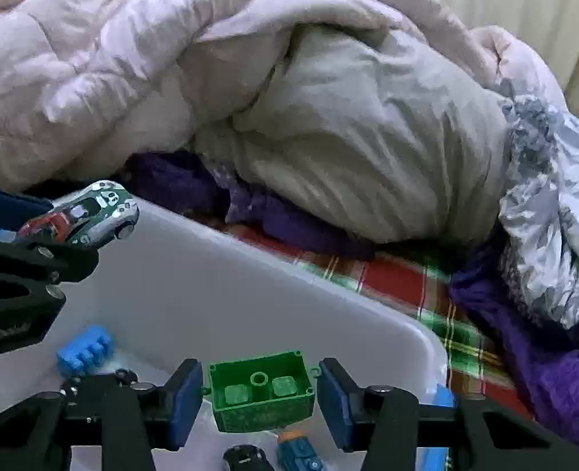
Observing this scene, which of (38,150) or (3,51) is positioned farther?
(38,150)

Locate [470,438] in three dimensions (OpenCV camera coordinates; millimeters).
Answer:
(35, 37, 68)

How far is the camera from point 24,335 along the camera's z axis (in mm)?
103

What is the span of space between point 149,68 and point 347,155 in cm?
24.7

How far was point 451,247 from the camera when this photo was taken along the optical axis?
58.6 centimetres

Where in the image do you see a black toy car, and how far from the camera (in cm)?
(248, 463), 26.0 cm

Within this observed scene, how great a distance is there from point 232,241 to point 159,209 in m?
0.059

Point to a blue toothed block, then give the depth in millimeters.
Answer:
(86, 352), 299 millimeters

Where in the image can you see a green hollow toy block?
[263, 392]

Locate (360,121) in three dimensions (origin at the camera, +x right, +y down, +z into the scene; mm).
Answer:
(79, -126, 456)

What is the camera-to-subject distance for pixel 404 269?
0.546 m

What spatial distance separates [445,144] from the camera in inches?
18.72

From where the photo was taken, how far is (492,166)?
0.491m

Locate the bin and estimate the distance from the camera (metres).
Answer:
(243, 286), 0.273 metres

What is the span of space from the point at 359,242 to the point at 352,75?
20.9cm

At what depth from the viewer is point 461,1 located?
4.860 ft

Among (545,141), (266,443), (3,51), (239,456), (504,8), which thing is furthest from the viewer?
(504,8)

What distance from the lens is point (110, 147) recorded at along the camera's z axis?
0.481 meters

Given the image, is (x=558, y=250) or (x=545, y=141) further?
(x=545, y=141)

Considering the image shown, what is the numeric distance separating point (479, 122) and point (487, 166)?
0.182ft

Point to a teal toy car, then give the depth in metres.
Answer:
(303, 460), 0.269 metres

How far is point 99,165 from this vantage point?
0.500m
